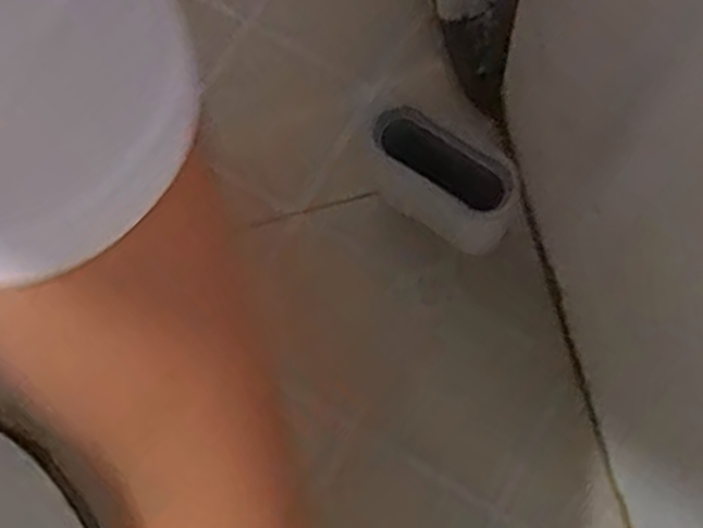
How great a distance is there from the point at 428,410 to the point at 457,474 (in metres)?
0.04

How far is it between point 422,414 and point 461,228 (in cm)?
12.3

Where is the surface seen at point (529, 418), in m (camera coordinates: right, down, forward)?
(0.114, 0.098, 0.538)

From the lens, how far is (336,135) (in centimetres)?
58.4

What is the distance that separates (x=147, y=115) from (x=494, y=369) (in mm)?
378

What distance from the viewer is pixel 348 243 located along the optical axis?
1.874 feet

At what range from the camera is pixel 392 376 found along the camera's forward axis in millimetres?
555

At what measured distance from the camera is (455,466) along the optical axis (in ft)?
1.77

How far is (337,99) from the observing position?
1.921 feet

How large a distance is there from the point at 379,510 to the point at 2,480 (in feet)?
0.76

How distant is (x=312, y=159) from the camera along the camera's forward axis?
1.917 ft

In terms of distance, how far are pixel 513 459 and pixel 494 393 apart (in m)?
0.04

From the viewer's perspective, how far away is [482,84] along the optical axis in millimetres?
584

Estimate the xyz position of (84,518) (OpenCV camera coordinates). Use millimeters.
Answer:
(-166, 159, 545)

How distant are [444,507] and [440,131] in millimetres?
235

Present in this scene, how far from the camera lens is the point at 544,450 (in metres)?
0.53

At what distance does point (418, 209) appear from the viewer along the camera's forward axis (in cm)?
56.5

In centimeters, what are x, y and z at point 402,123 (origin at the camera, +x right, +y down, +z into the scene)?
(3.1, -8.2, 50.1)
